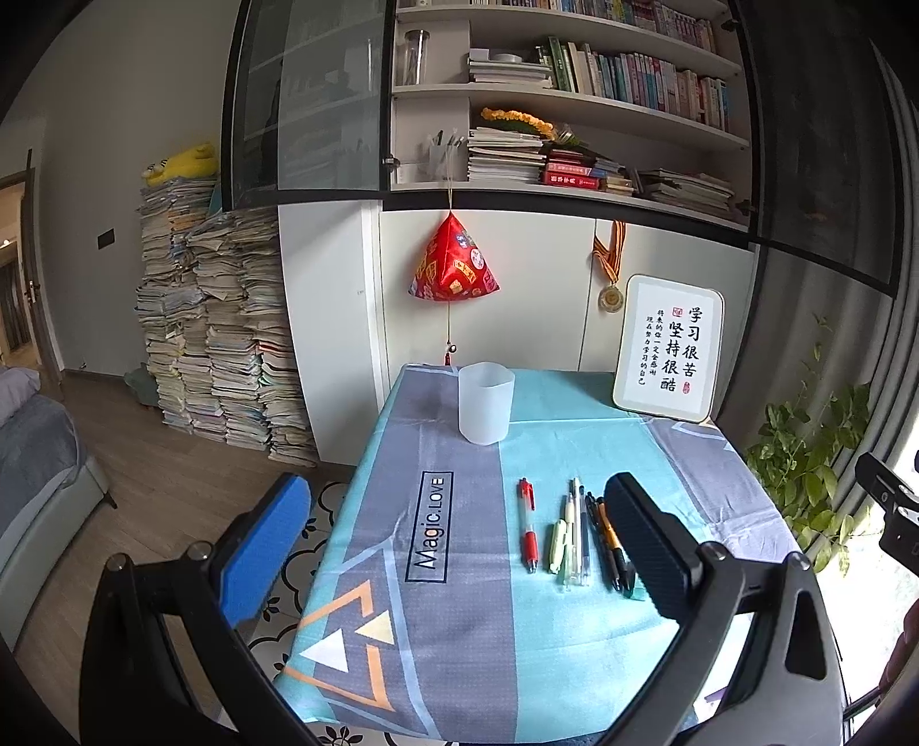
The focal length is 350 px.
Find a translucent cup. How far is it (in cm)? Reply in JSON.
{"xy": [486, 402], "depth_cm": 45.2}
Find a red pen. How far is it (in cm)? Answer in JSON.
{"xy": [527, 531], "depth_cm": 34.9}
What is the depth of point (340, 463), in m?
1.065
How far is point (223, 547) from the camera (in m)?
0.064
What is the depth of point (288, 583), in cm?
73.4
